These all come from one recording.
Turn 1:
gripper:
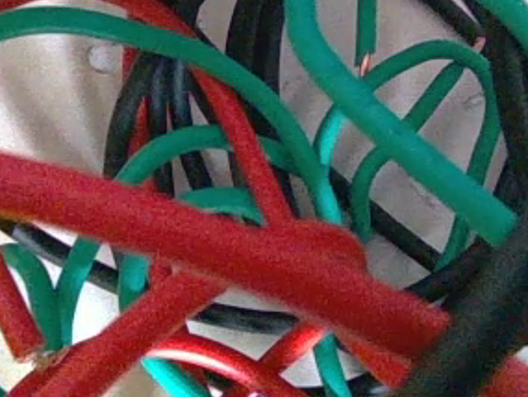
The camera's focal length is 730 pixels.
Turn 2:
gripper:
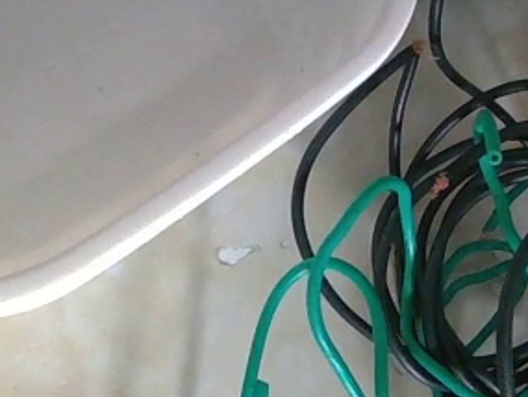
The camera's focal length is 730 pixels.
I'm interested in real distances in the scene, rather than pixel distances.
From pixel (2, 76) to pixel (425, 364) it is 14 centimetres.
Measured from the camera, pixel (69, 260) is 13 centimetres away.
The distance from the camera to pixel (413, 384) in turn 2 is 20 centimetres.
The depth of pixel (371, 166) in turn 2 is 22 centimetres.
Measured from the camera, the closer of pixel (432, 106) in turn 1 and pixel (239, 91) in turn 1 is pixel (239, 91) in turn 1.
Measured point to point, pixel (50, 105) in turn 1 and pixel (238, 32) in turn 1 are 3 centimetres apart.
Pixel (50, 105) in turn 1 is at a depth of 11 centimetres.
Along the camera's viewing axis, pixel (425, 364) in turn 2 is 19 centimetres out.
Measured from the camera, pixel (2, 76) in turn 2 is 20 centimetres away.
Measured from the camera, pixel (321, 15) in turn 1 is 12 centimetres away.
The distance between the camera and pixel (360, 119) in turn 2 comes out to 23 centimetres.
